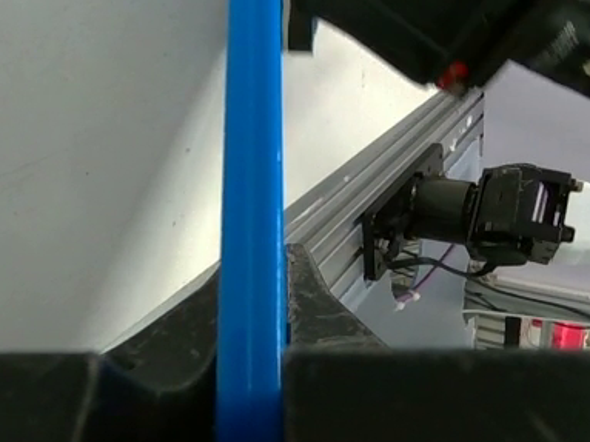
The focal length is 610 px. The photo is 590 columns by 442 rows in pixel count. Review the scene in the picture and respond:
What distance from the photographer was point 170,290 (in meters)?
0.31

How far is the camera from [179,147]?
29.8 centimetres

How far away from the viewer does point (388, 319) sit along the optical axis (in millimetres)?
615

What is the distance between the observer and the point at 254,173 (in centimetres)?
6.1

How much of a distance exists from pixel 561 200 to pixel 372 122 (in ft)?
0.57

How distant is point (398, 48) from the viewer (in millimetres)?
309

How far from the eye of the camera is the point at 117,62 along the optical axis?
255 millimetres

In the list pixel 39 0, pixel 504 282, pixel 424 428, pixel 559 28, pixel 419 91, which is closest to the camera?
pixel 424 428

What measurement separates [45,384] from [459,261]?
0.81 meters

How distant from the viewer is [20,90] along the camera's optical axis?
21.7cm

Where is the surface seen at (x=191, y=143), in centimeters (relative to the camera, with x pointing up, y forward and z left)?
(3.9, 30.7, 5.2)

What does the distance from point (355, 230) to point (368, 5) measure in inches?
9.71

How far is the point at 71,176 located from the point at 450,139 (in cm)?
55.7

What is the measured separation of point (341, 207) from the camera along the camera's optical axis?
18.91 inches

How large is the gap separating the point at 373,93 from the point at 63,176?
12.58 inches

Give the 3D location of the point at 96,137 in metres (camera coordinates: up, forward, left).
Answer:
(0.035, 0.251, 0.083)

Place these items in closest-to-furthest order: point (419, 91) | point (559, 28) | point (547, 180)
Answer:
point (559, 28)
point (547, 180)
point (419, 91)

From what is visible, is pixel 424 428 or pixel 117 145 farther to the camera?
pixel 117 145

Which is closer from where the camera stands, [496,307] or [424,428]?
[424,428]

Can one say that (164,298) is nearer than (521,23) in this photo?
No

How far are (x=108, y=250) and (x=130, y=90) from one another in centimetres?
7.1

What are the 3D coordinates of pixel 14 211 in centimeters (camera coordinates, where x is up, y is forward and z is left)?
(0.4, 22.3, 10.4)

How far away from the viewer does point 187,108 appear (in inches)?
11.76
